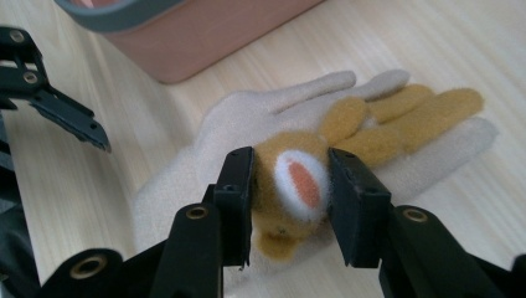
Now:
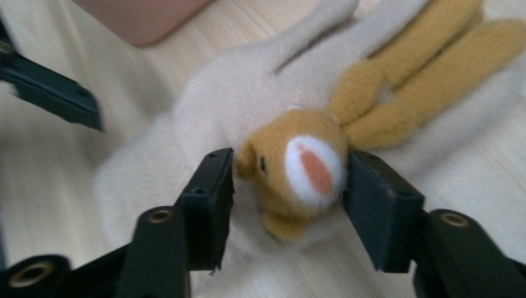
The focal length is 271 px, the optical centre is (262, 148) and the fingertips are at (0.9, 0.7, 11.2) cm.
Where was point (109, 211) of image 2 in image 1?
[140, 229]
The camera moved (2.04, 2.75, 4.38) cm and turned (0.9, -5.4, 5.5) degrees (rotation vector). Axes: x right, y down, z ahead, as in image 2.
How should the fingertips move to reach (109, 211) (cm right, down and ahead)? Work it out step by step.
In image 1: (140, 229)
Lens distortion: small
Without the rotation = (140, 229) rotated by (-0.9, 5.4, -5.5) degrees = (177, 241)
Disparity in x = 177 - 109 = 68 px
Pixels from centre = 177 - 262 = -85 px
Depth = (focal length * move right - pixels from centre * move ahead) / disparity = (271 * 2.04 - (-85) * 4.38) / 68 = (552.84 - (-372.3)) / 68 = 925.14 / 68 = 13.6 cm
Right of the camera = (x - centre x) * depth / focal length = (109 - 262) * 13.6 / 271 = -7.7 cm
Down from the camera = (y - centre y) * depth / focal length = (211 - 148) * 13.6 / 271 = 3.2 cm
From the fingertips = (right, down, depth) - fingertips = (-7.7, 3.2, 13.6) - (0.9, 0.7, 11.2) = (-8.6, 2.5, 2.4) cm
Would closing now pinch that exact spot? no
